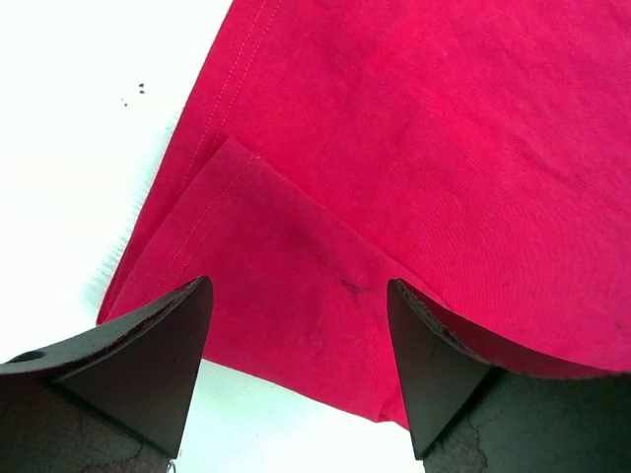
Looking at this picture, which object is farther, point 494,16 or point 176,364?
point 494,16

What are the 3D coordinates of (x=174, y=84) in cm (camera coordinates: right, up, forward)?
(-6.8, 7.7, 18.9)

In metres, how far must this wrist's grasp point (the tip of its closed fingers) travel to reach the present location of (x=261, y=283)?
0.079

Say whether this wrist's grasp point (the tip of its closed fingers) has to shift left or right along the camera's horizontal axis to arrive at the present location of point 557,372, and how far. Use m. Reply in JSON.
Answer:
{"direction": "right", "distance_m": 0.044}

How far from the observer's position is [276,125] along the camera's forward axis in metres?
0.207

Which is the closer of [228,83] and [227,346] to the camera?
[228,83]

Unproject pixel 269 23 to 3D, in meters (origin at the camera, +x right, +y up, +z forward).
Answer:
(-0.022, 0.110, 0.194)

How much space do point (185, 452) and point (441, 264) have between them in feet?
0.664

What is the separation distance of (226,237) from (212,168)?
0.124ft

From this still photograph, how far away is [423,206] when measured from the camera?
0.243m

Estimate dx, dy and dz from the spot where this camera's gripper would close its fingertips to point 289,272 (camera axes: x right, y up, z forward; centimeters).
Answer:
(-0.9, -0.1, 7.8)

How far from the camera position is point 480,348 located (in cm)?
8.0

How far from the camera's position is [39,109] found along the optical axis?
6.94 inches

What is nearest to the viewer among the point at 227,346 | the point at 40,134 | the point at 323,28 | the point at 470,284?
the point at 40,134

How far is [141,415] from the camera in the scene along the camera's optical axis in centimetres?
8.9

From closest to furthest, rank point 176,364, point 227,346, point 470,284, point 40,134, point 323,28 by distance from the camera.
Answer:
point 176,364, point 40,134, point 323,28, point 227,346, point 470,284

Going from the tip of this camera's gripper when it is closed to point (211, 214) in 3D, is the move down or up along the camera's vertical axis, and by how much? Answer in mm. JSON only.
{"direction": "up", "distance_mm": 31}

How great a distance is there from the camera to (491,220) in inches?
10.25

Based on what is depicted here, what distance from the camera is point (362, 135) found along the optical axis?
0.727ft

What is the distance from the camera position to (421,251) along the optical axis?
0.822 ft

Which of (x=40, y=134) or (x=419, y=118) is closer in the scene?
(x=40, y=134)

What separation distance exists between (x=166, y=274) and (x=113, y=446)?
5.36 inches

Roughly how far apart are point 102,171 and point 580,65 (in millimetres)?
297

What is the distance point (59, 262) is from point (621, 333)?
0.416 m

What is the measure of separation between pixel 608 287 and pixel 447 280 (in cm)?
15.5

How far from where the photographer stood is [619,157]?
27.9 cm

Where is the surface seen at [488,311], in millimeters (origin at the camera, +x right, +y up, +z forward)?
(126, -51, 279)
